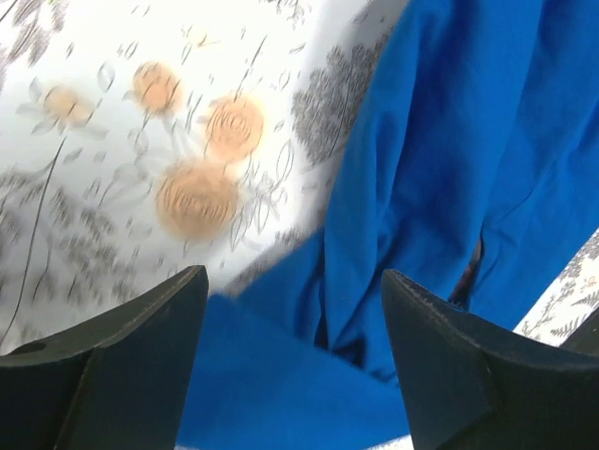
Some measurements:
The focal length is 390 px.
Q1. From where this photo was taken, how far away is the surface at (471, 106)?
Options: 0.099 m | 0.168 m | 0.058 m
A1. 0.168 m

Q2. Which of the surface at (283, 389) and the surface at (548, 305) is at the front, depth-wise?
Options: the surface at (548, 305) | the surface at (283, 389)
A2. the surface at (283, 389)

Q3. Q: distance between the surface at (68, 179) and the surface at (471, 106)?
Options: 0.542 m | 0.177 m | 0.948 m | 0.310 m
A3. 0.177 m

